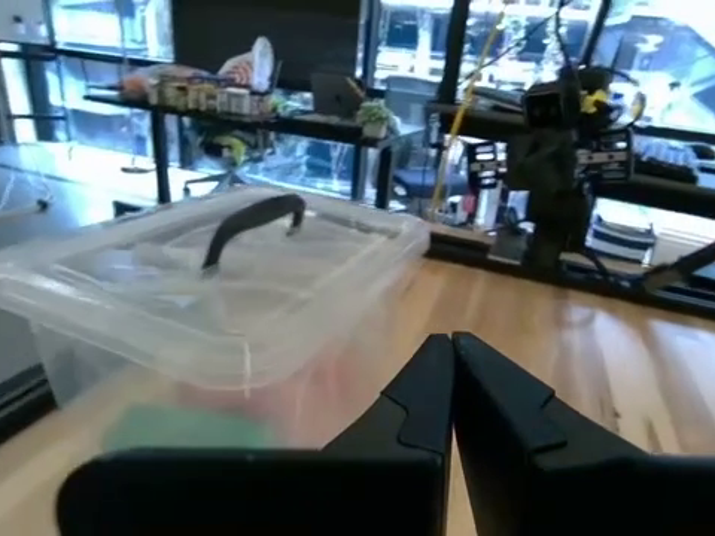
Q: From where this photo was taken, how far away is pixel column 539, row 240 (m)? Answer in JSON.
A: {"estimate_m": 0.696}
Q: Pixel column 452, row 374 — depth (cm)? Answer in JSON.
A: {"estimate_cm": 8.3}
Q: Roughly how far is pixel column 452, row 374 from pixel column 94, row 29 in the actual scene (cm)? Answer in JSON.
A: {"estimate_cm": 479.3}
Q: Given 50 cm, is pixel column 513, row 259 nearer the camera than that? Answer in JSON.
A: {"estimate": false}
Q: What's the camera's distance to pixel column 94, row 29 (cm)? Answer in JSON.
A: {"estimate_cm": 395.4}
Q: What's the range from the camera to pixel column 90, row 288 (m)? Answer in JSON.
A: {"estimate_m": 0.282}
